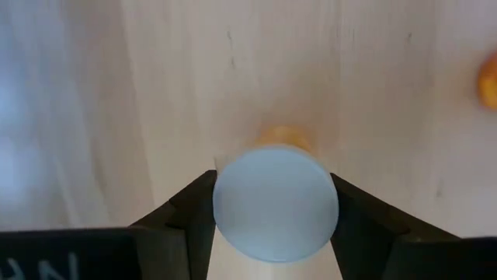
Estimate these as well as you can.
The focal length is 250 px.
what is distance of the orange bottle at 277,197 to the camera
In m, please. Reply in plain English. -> The distance between the lens and the orange bottle at 277,197 is 0.083 m.
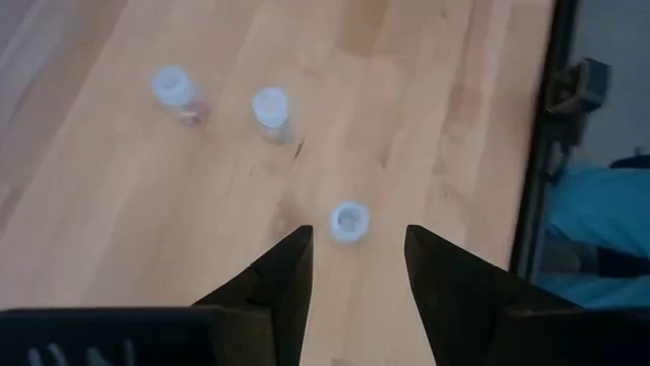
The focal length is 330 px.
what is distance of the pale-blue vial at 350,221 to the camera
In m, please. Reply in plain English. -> The distance between the lens and the pale-blue vial at 350,221 is 0.275 m.
